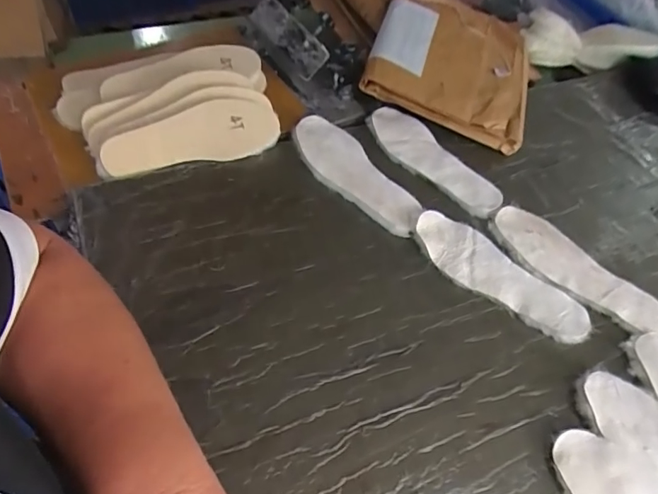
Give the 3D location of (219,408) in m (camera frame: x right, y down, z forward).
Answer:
(-0.121, 0.178, 0.529)

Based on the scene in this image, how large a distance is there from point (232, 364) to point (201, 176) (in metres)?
0.299

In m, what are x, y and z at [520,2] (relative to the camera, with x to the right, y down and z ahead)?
(0.443, -0.566, 1.111)

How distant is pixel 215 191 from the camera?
70.7cm

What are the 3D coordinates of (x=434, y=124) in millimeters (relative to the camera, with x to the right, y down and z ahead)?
(182, -212, 827)

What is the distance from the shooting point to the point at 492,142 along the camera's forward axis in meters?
0.821

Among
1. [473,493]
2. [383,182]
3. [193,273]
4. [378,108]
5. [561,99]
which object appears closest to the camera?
[473,493]

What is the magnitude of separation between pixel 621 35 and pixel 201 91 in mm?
894

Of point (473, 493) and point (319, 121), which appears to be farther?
point (319, 121)

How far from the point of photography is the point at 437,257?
66.8 cm

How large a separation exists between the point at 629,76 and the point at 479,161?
1.392 ft

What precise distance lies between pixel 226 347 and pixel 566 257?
1.598ft

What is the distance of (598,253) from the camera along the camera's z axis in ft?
2.359

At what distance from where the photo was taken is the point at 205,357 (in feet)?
1.839

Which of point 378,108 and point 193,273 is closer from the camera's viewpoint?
point 193,273

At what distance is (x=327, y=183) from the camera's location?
73.3 centimetres

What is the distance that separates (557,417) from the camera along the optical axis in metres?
0.562

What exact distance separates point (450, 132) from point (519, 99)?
0.150 m

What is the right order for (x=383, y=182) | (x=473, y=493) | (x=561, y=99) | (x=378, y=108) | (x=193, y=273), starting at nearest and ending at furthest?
1. (x=473, y=493)
2. (x=193, y=273)
3. (x=383, y=182)
4. (x=378, y=108)
5. (x=561, y=99)

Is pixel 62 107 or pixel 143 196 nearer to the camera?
pixel 143 196

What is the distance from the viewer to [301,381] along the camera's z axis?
556 mm

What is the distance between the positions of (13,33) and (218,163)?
52.5 cm

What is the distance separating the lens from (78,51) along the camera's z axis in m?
0.981
